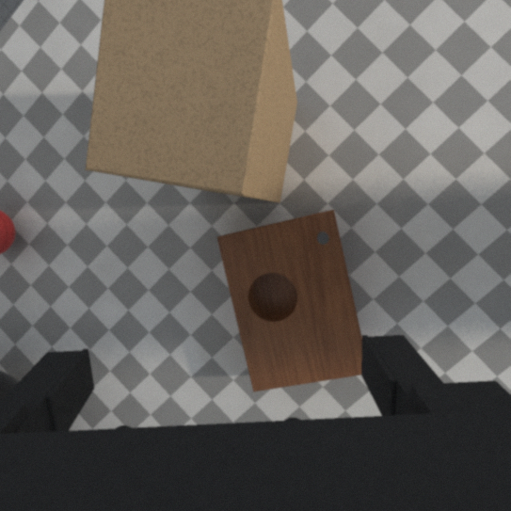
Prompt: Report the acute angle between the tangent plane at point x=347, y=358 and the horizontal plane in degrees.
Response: 0°

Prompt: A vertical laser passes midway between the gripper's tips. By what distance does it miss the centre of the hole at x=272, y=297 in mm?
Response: 7 millimeters

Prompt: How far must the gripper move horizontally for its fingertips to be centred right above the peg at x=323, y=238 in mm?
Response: 52 millimeters

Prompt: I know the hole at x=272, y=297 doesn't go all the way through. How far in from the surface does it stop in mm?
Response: 16 millimeters

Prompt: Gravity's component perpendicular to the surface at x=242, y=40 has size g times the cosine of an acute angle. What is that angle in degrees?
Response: 0°

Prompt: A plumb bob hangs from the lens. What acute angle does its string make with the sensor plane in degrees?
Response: 80°

